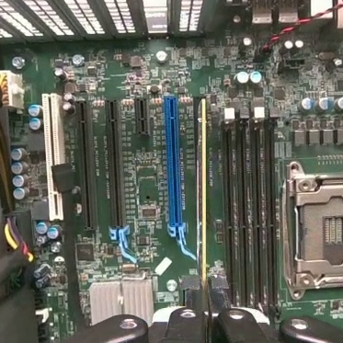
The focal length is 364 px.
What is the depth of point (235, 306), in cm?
26.4
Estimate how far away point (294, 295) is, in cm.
27.2
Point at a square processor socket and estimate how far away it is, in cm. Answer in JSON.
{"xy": [333, 228], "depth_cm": 26.7}
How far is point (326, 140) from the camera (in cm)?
26.0
